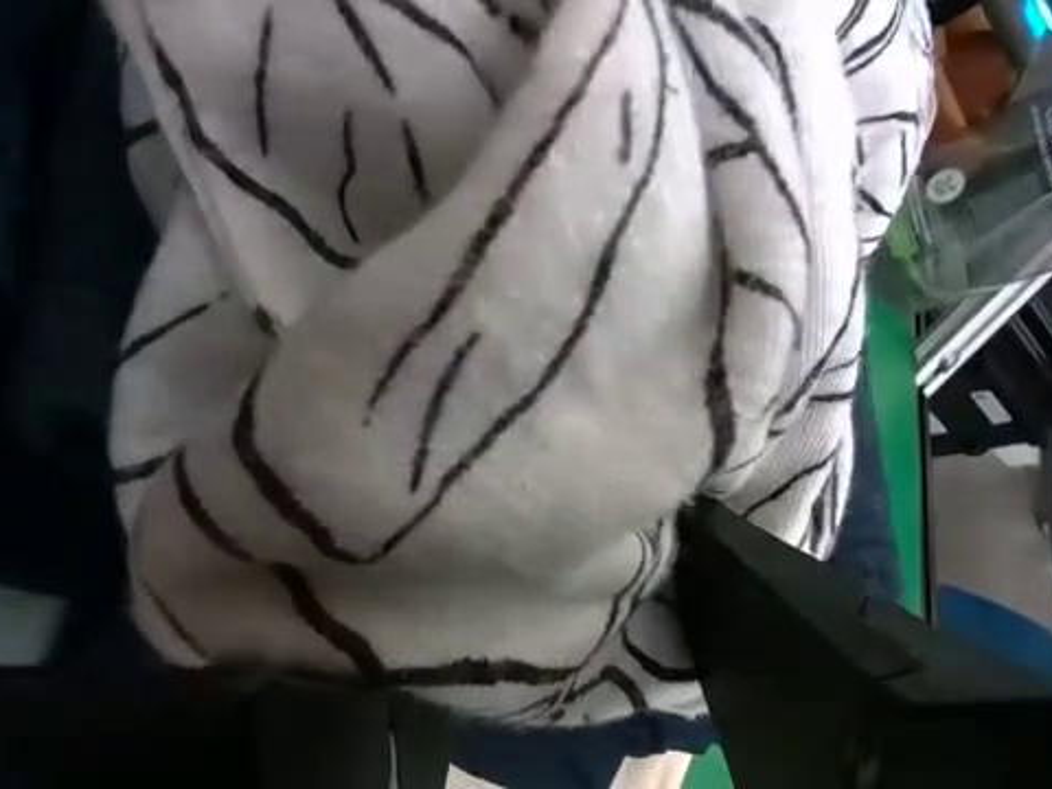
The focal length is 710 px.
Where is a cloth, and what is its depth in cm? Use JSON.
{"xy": [507, 592], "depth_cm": 7.4}
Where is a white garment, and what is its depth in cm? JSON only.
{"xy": [443, 373], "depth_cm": 6.7}
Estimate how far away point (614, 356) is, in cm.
7.1
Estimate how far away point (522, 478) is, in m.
0.070
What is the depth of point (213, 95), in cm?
6.8
